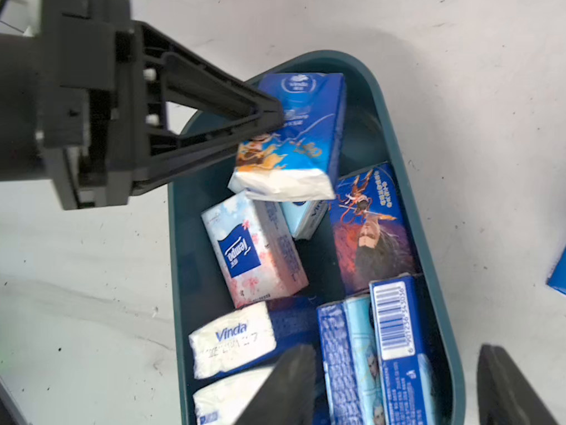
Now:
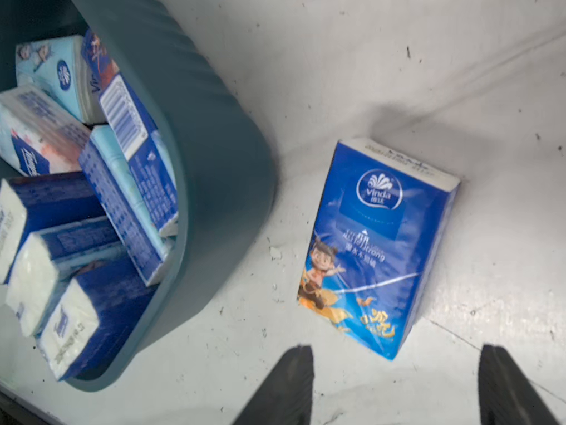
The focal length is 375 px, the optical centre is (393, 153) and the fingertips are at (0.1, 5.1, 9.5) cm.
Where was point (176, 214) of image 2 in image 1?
out of view
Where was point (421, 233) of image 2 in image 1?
out of view
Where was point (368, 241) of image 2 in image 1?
out of view
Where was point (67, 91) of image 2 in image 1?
[298, 206]
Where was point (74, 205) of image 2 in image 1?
[296, 340]
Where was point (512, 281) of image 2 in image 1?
out of view
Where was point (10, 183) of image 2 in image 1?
[266, 305]
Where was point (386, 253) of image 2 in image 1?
out of view
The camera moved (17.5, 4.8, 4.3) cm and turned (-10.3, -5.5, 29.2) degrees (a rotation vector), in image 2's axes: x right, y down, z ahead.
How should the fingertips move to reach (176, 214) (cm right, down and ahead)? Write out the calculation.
Match in image 1: out of view, so can't triangulate
Depth by eye ~ 15.7 cm
Right of the camera ~ -9.1 cm
Down from the camera ~ 2.4 cm
Offset = (right, down, depth) - fingertips = (-9.1, 2.4, 15.7) - (0.1, 5.1, 9.5) = (-9.2, -2.7, 6.2) cm
If I closed now, would that point be between the fingertips? no
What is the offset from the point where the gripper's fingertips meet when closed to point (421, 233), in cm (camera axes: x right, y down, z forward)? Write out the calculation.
Match in image 1: out of view, so can't triangulate
Depth by eye ~ 13.8 cm
Right of the camera ~ 1.0 cm
Down from the camera ~ 2.7 cm
Offset = (right, down, depth) - fingertips = (1.0, 2.7, 13.8) - (0.1, 5.1, 9.5) = (0.9, -2.4, 4.3) cm
If I closed now, would that point be between the fingertips? no
